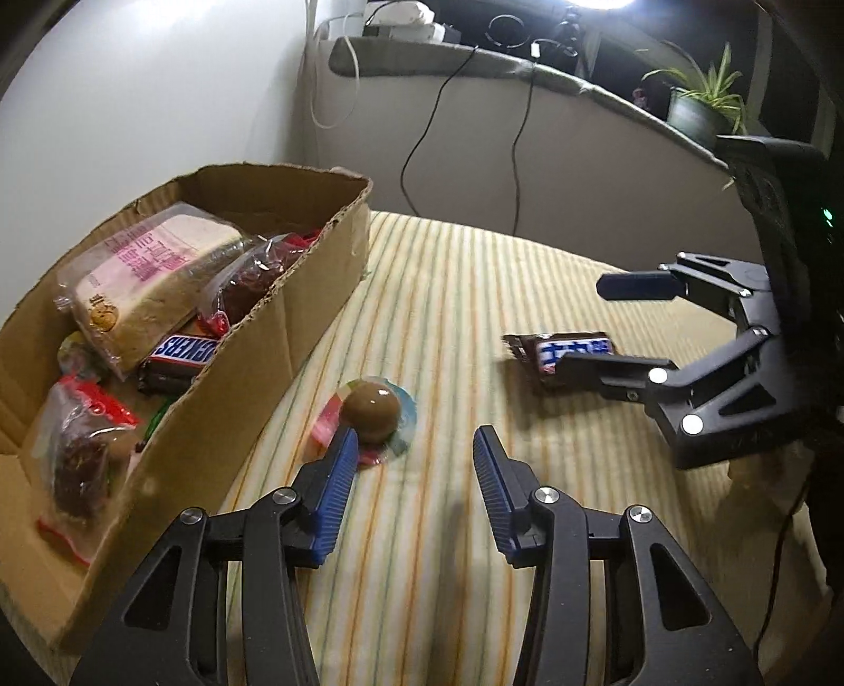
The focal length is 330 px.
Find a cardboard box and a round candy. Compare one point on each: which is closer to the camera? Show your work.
Cardboard box: pixel (194, 456), depth ≈ 7.6 cm
Round candy: pixel (370, 408), depth ≈ 13.2 cm
Depths: 7.6 < 13.2
Closer: cardboard box
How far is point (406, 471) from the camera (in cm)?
12.8
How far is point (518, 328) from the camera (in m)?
0.193
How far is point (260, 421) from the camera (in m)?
0.122
